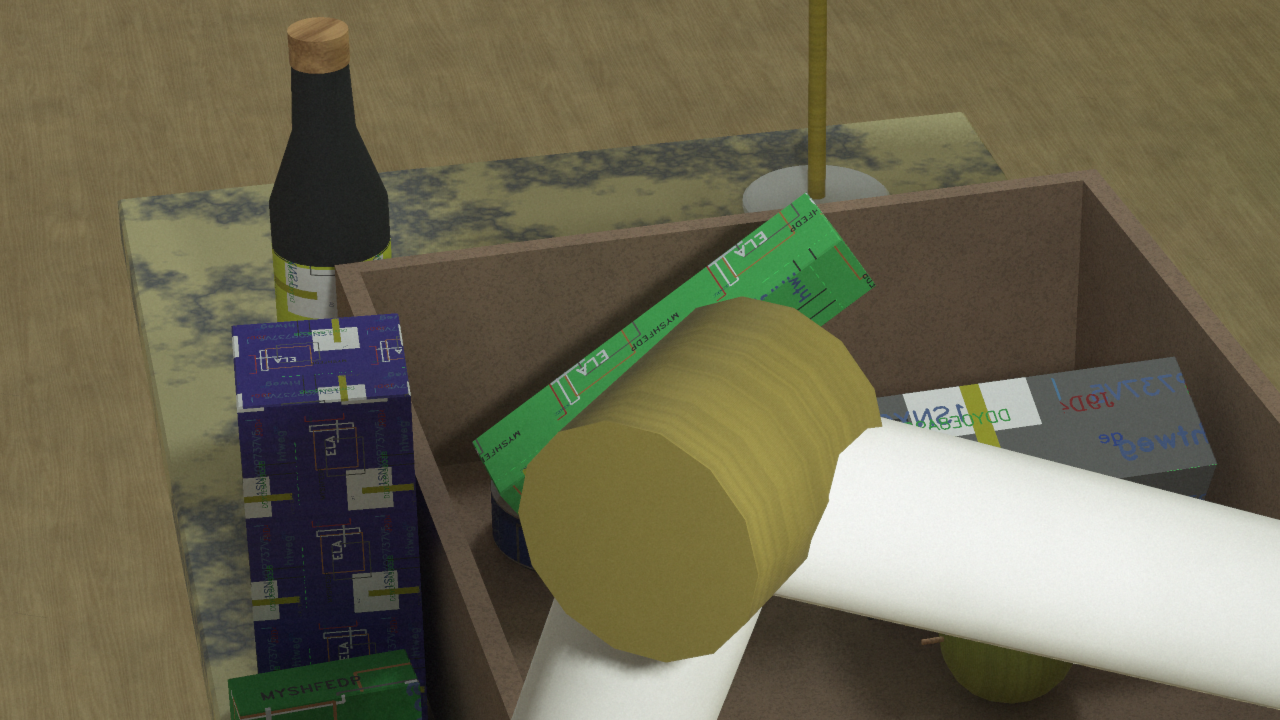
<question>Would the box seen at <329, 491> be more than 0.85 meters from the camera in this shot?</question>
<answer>Yes.</answer>
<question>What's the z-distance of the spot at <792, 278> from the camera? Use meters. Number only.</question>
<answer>1.75</answer>
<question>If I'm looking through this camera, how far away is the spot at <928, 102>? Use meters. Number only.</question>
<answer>4.06</answer>
